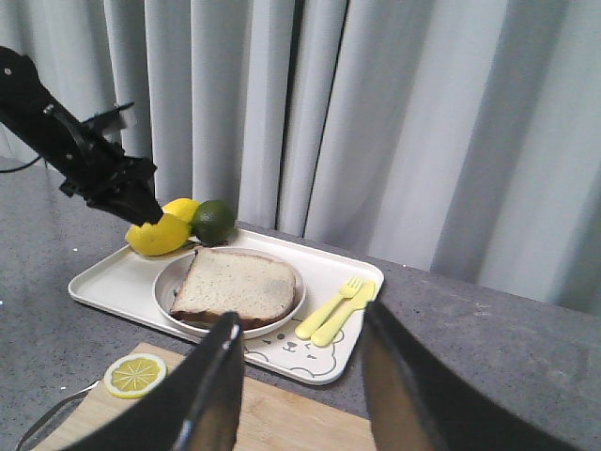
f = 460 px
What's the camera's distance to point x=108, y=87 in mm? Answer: Around 875 mm
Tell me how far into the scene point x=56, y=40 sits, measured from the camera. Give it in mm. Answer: Around 831 mm
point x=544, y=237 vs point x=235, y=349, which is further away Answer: Point x=544, y=237
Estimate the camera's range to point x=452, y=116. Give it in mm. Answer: Around 656 mm
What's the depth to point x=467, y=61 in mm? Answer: Around 621 mm
